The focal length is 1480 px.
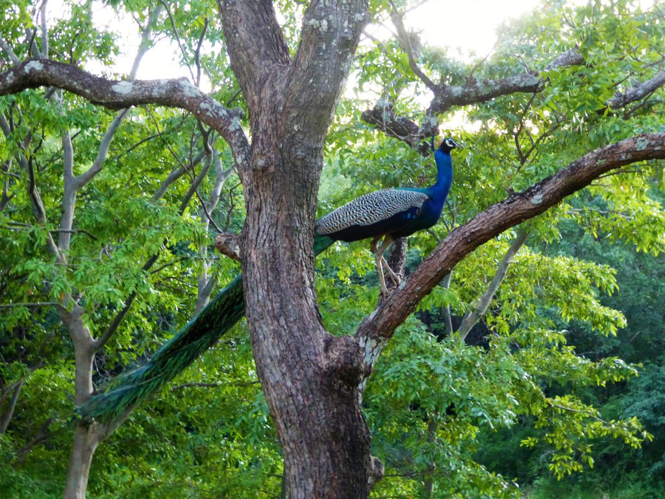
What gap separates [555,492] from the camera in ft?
99.2

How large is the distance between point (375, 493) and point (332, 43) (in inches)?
327

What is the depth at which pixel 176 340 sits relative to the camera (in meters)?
8.05

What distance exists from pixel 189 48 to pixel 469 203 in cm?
365

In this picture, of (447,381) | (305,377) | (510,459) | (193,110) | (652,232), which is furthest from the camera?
(510,459)

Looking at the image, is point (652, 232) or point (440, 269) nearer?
point (440, 269)

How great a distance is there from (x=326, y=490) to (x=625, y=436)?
10124 mm

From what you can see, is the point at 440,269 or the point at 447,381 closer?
the point at 440,269

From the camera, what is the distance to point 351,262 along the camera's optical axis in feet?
51.8

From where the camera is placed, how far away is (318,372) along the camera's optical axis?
6203mm

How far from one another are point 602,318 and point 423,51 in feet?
13.4

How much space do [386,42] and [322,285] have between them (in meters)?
3.05

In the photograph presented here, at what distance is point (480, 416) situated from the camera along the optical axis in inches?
475

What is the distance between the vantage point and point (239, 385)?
48.4ft

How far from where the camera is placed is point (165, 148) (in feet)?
51.2

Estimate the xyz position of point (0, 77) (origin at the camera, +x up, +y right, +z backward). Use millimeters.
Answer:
(970, -1875, -8328)

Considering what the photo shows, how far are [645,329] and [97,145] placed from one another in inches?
698

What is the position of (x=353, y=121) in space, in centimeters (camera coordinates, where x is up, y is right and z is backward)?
(122, 20, -1408)

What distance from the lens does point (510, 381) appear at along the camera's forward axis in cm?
1358

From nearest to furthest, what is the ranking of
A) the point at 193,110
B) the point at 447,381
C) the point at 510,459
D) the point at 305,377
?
the point at 305,377
the point at 193,110
the point at 447,381
the point at 510,459

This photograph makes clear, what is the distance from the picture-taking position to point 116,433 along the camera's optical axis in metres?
14.9

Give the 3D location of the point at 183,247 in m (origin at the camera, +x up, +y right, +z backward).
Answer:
(0.04, -2.52, -24.91)

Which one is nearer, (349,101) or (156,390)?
(156,390)
